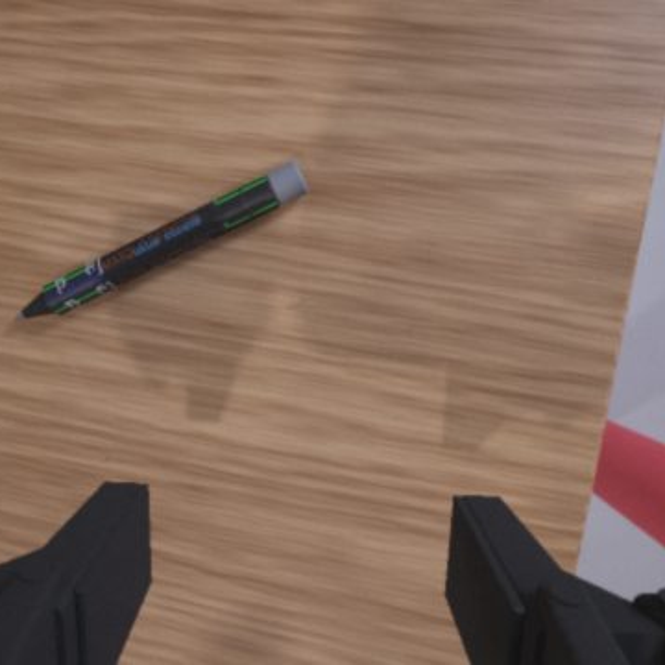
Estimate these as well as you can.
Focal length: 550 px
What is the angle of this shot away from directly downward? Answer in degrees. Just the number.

3

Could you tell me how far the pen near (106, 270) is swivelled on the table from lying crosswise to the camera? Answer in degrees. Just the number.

25

